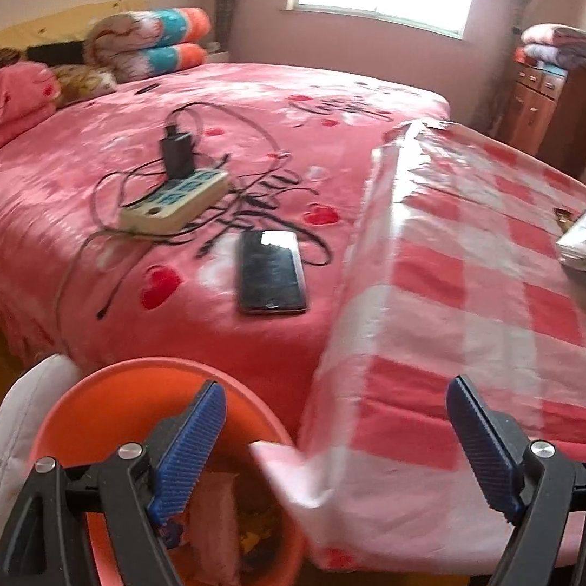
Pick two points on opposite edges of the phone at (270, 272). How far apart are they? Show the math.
Physical span ≈ 6.8 cm
Edge pixels: (238, 272), (303, 272)
Span in the image = 303 - 238 = 65 px
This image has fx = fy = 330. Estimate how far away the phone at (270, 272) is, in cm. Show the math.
Distance from the camera = focal length · physical span / span in the image = 330 · 6.8 / 65 = 34.5 cm
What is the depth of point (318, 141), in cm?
64.1
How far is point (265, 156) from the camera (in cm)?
57.5
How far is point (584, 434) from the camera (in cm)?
15.7
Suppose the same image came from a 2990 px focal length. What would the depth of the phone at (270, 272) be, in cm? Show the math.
Distance from the camera = focal length · physical span / span in the image = 2990 · 6.8 / 65 = 312.8 cm
